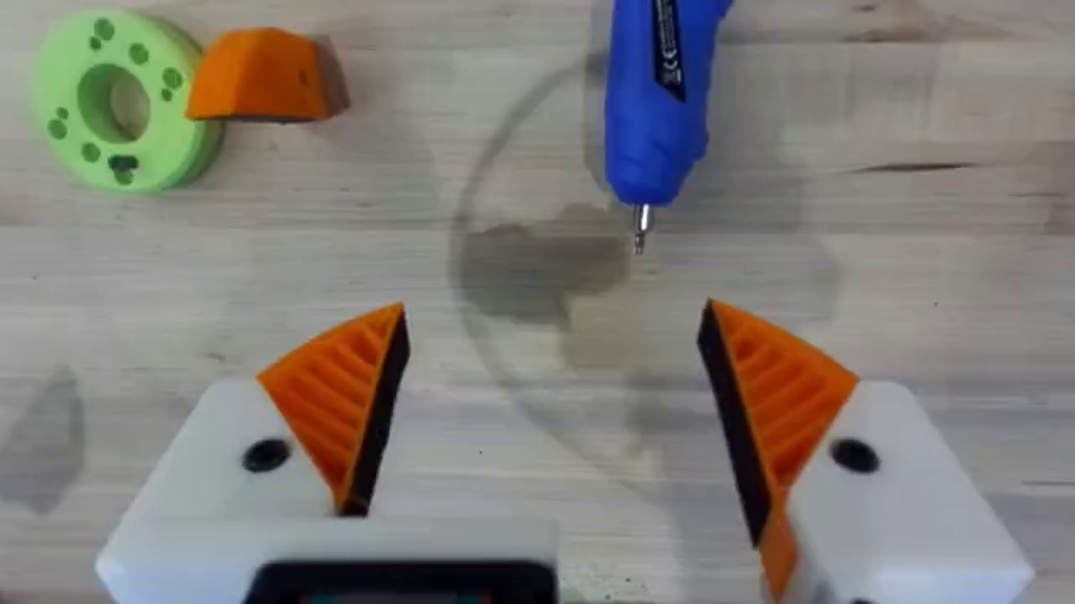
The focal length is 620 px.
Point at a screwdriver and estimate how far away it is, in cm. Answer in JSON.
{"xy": [660, 93], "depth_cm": 26.2}
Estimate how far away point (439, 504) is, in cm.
37.1
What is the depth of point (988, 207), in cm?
30.7
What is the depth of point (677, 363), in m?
0.338
